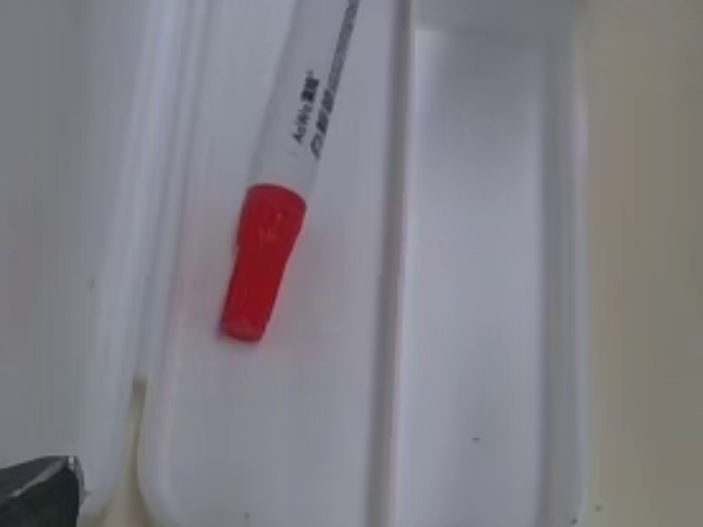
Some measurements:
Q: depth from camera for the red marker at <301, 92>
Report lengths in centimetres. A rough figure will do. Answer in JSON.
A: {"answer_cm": 23}
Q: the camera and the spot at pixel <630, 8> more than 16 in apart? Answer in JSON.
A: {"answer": false}
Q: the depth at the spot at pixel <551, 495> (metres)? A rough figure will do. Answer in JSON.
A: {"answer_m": 0.20}
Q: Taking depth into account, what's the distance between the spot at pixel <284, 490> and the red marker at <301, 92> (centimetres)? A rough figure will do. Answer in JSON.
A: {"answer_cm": 9}
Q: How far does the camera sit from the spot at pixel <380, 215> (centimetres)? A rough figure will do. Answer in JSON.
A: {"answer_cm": 22}
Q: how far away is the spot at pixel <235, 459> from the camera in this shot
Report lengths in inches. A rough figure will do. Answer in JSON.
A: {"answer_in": 8}
